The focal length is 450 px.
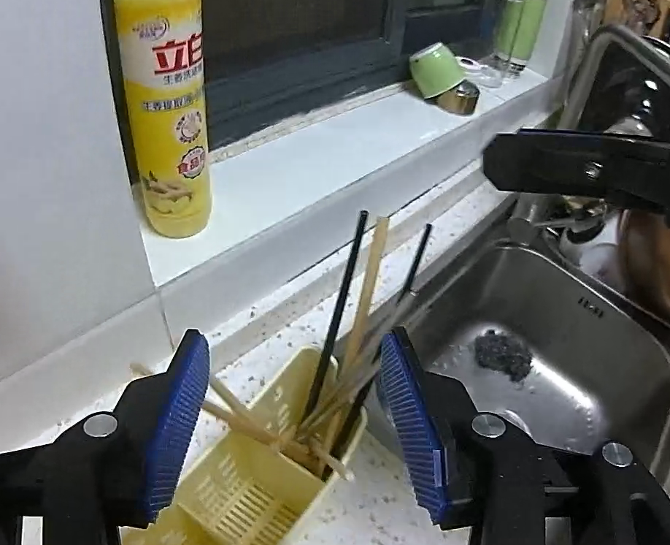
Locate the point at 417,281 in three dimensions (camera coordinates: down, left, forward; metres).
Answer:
(0.011, -0.098, 0.527)

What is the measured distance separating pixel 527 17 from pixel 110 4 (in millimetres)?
657

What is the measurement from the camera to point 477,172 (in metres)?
0.66

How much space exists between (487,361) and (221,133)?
527 mm

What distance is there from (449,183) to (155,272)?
0.43m

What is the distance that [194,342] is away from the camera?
0.12m

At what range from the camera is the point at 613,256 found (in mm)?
588

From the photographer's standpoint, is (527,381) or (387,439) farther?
(527,381)

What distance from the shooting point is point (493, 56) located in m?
0.70

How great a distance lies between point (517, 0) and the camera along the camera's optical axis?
58.1 cm

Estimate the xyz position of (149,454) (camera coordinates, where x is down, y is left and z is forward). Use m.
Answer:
(0.035, 0.034, 0.076)

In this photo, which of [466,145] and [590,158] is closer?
[590,158]

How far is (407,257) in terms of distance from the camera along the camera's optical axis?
1.856ft

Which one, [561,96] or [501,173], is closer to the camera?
[501,173]

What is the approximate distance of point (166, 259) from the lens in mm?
346

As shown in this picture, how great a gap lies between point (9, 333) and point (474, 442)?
0.28m

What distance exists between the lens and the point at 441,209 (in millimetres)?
619
